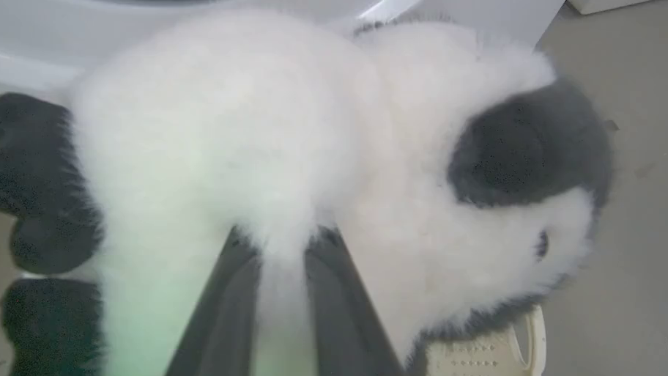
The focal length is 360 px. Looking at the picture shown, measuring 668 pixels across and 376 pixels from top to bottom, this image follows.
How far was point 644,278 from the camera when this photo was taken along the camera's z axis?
1.590ft

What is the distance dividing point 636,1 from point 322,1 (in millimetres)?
717

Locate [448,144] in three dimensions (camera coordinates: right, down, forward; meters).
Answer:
(0.034, -0.013, 0.113)

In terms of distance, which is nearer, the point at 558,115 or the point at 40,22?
the point at 558,115

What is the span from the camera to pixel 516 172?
0.11 metres

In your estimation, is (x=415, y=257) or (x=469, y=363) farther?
(x=469, y=363)

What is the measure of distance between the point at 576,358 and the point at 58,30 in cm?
60.5

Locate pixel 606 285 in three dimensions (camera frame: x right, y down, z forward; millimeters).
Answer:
(335, 120, 480)

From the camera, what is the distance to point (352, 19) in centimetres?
29.8

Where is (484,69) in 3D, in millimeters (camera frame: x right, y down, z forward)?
(48, -39, 121)

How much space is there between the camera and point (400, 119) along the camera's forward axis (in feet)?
0.36

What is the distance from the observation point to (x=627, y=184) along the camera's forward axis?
545 millimetres

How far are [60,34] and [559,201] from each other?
0.31 metres

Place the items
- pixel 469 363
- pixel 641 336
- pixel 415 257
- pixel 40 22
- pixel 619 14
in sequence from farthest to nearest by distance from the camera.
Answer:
pixel 619 14, pixel 641 336, pixel 469 363, pixel 40 22, pixel 415 257

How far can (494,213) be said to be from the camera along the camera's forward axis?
0.379 feet

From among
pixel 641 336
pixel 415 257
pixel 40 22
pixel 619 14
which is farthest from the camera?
pixel 619 14

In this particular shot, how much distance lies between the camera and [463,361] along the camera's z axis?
0.39 meters

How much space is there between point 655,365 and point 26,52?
69.5 cm

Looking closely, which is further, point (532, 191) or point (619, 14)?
point (619, 14)

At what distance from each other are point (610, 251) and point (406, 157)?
52.1 cm

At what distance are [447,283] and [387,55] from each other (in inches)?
2.93

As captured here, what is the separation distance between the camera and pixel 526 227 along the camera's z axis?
4.67 inches

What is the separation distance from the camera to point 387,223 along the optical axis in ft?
0.35
